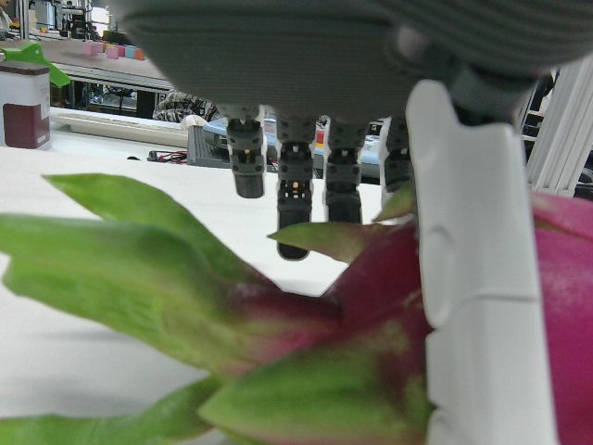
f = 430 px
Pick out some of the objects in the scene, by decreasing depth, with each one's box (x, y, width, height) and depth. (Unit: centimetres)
- green plastic clamp: [0, 42, 70, 45], 79.7 cm
- white and maroon container: [0, 61, 50, 88], 62.5 cm
- pink dragon fruit: [0, 175, 593, 270], 9.2 cm

